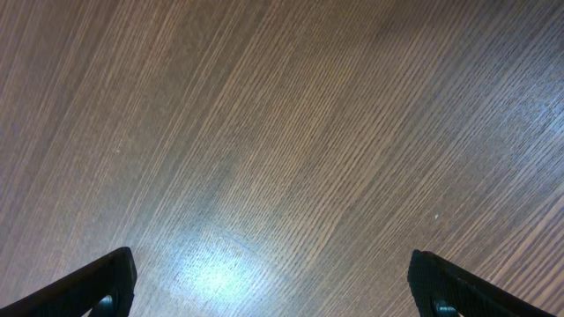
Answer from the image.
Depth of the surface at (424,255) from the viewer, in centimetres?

Roughly 8.8 cm from the viewpoint.

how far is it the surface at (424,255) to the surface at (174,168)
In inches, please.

8.6 in

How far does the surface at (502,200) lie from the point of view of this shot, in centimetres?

I'd estimate 21.0 cm.

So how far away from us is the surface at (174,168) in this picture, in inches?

10.1 in.

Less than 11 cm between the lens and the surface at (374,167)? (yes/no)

no

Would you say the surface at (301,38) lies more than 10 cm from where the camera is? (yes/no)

yes

